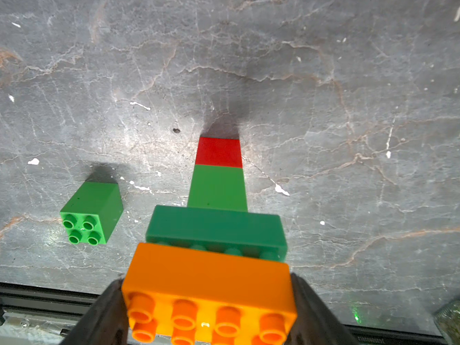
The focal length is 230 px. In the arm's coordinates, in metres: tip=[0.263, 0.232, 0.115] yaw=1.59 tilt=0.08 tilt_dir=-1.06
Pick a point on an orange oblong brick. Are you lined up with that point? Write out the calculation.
Orange oblong brick: pixel (225, 283)
Where the gripper would land: (209, 291)
Gap right in the image ~ 0.006 m
Gap up in the image ~ 0.011 m
Image right, in the arm's axes = (cos(yaw), sin(yaw)) = (cos(1.59), sin(1.59)) = (-0.019, 1.000)
Image up, in the arm's axes = (-sin(yaw), cos(yaw)) = (-1.000, -0.019)
Move = gap right * image right + gap up * image up = 0.006 * (-0.019, 1.000) + 0.011 * (-1.000, -0.019) = (-0.011, 0.006) m
Target = tip + move = (0.263, 0.232) + (-0.011, 0.006) = (0.252, 0.238) m
Distance to move = sqrt((-0.011)**2 + 0.006**2) = 0.013 m
Lined up (within 0.02 m)? 0.013 < 0.02, so yes
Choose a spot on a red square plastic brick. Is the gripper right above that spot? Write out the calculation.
Red square plastic brick: pixel (218, 151)
Where the gripper would land: (209, 291)
Gap right in the image ~ 0.000 m
Gap up in the image ~ 0.015 m
Image right, in the arm's axes = (cos(yaw), sin(yaw)) = (cos(1.59), sin(1.59)) = (-0.019, 1.000)
Image up, in the arm's axes = (-sin(yaw), cos(yaw)) = (-1.000, -0.019)
Move = gap right * image right + gap up * image up = 0.000 * (-0.019, 1.000) + 0.015 * (-1.000, -0.019) = (-0.015, 0.000) m
Target = tip + move = (0.263, 0.232) + (-0.015, 0.000) = (0.248, 0.232) m
Distance to move = sqrt((-0.015)**2 + 0.000**2) = 0.015 m
Lined up (within 0.02 m)? 0.015 < 0.02, so yes
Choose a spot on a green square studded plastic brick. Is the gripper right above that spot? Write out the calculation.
Green square studded plastic brick: pixel (92, 212)
Where the gripper would land: (209, 291)
Gap right in the image ~ -0.098 m
Gap up in the image ~ -0.031 m (measured in the arm's xy plane; from this camera angle, the point appears above the landing spot)
Image right, in the arm's axes = (cos(yaw), sin(yaw)) = (cos(1.59), sin(1.59)) = (-0.019, 1.000)
Image up, in the arm's axes = (-sin(yaw), cos(yaw)) = (-1.000, -0.019)
Move = gap right * image right + gap up * image up = -0.098 * (-0.019, 1.000) + (-0.031) * (-1.000, -0.019) = (0.033, -0.097) m
Target = tip + move = (0.263, 0.232) + (0.033, -0.097) = (0.296, 0.135) m
Distance to move = sqrt(0.033**2 + (-0.097)**2) = 0.102 m
Lined up (within 0.02 m)? 0.102 >= 0.02, so no
